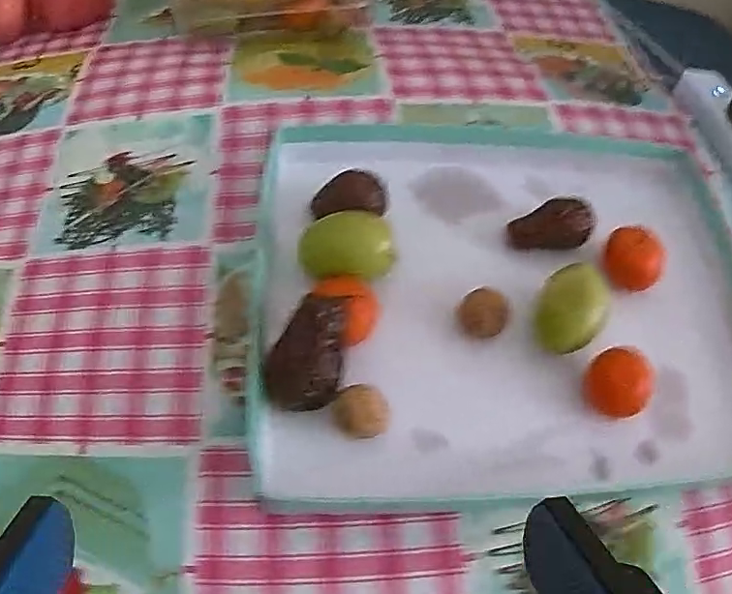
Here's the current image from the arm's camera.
The surface at 517,591 has a depth from the camera of 24.2 centimeters.
The surface at 608,251 is at a depth of 33.2 centimeters.
Checking the surface at 77,368 against the surface at 309,174, the farther from the camera turns out to be the surface at 309,174.
The depth gap between the surface at 54,487 and the farther surface at 482,93 is 17.4 centimeters.
The estimated distance from the surface at 54,487 to the surface at 482,93 is 38.9 centimeters.
The z-distance from the camera to the surface at 57,489 is 25.4 centimeters.
The estimated distance from the surface at 517,591 to the surface at 57,489 is 22.7 centimeters.
